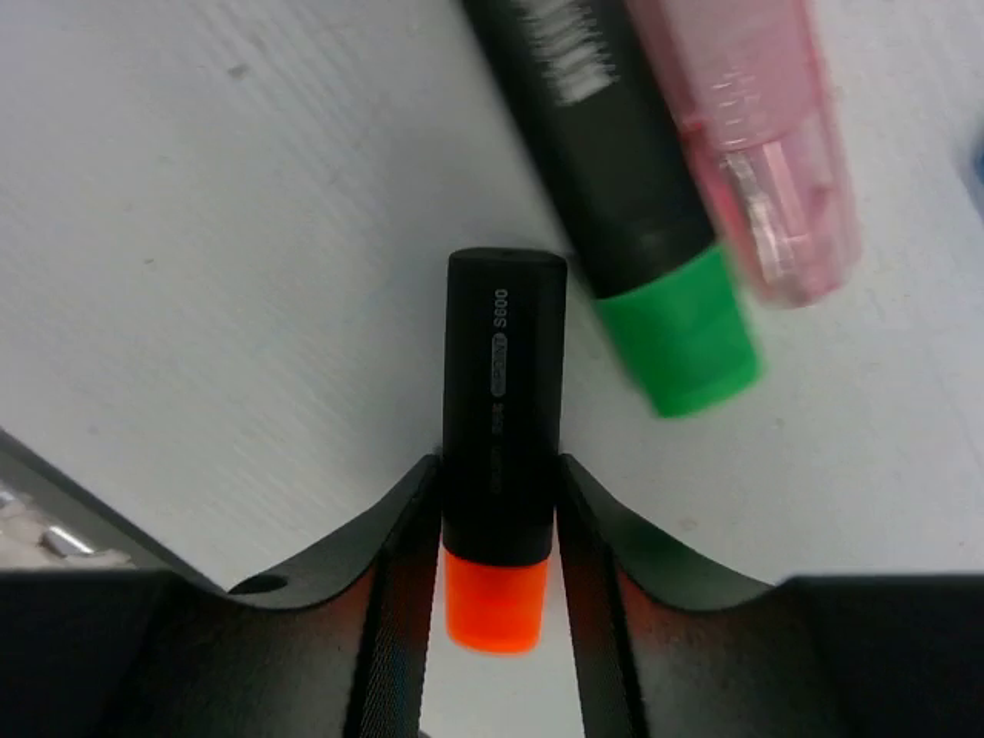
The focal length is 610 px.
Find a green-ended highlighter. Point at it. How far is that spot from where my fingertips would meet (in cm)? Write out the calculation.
Where the fingertips would meet: pixel (498, 451), depth: about 14.9 cm
Green-ended highlighter: pixel (572, 73), depth: about 9.9 cm
Ahead = object depth - fingertip depth = 9.9 - 14.9 = -5.0 cm
Right of the fingertips: about 1.3 cm
Down from the fingertips: about -6.8 cm
Distance = sqrt(ahead^2 + right^2 + down^2) = sqrt((-5.0)^2 + 1.3^2 + (-6.8)^2) = 8.5 cm
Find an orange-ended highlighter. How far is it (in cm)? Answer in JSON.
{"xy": [508, 292], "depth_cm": 11.9}
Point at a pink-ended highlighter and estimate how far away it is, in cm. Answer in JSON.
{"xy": [740, 68], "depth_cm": 10.0}
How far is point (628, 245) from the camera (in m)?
0.111
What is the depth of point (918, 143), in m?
0.116
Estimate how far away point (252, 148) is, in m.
0.117
